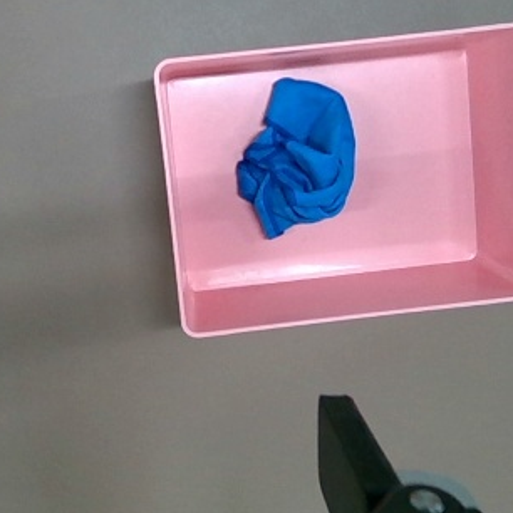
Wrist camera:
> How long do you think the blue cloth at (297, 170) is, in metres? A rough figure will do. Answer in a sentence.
I make the blue cloth at (297, 170) about 0.15 m.
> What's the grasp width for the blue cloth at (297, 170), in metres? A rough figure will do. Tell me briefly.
Probably around 0.10 m.
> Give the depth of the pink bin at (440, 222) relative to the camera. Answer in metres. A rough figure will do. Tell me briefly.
Roughly 0.65 m from the viewpoint.
